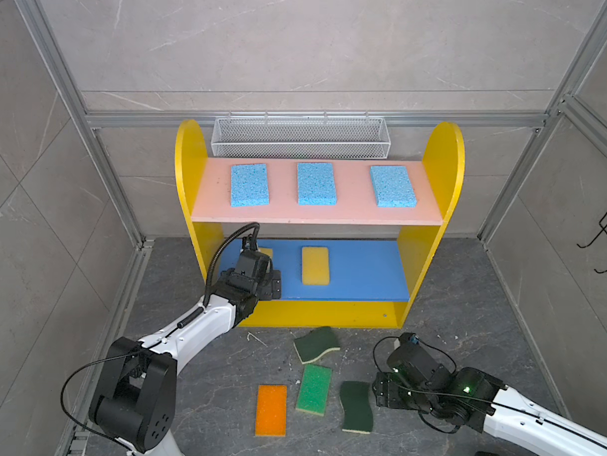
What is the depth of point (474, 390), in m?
0.54
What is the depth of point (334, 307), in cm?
103.5
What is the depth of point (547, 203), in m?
0.98
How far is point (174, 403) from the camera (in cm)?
50.4
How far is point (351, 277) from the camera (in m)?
0.93
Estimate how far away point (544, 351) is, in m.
1.01
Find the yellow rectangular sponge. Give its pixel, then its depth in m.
(315, 263), 0.949 m
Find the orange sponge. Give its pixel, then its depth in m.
(271, 402), 0.862 m
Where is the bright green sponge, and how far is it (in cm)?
(312, 395), 87.1 cm
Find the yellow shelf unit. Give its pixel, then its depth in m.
(351, 246), 0.990 m
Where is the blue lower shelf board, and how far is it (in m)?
(359, 270), 0.947 m
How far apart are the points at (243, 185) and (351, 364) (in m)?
0.53
